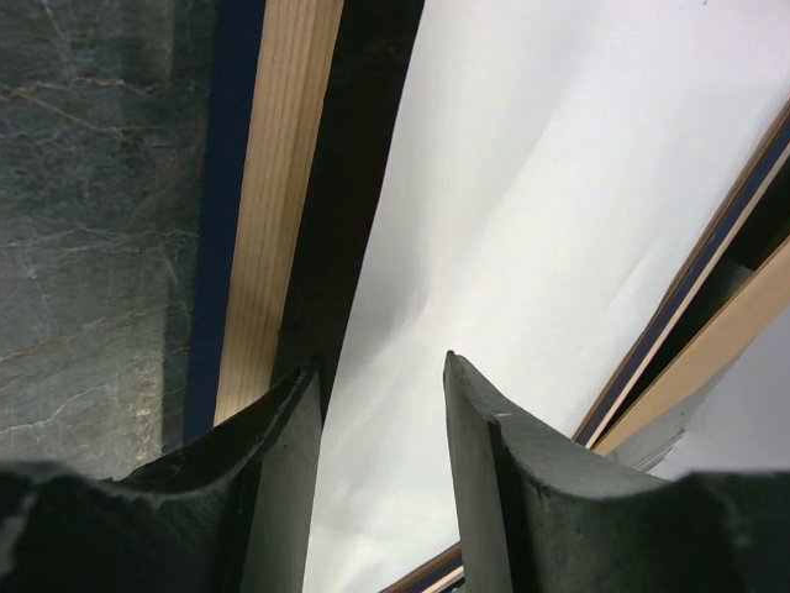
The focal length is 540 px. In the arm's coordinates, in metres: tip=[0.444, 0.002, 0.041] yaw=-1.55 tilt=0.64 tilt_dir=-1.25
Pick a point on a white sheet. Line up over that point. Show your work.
White sheet: at (591, 108)
Spot straight below the gripper: (331, 308)
Offset right in the image: about 0.111 m
Offset up in the image: about 0.040 m
Image right, in the arm's axes = (cos(yaw), sin(yaw)) = (cos(-1.55), sin(-1.55)) = (0.021, -1.000)
Image up, in the arm's axes = (-sin(yaw), cos(yaw)) = (1.000, 0.021)
Move = offset right * image right + offset up * image up = 0.111 * (0.021, -1.000) + 0.040 * (1.000, 0.021) = (0.042, -0.110) m
Goal = tip + move = (0.444, 0.002) + (0.042, -0.110) = (0.486, -0.108) m
Length of the move = sqrt(0.042^2 + (-0.110)^2) = 0.118 m
Lined up before moving (within 0.02 m)? 0.118 >= 0.02, so no
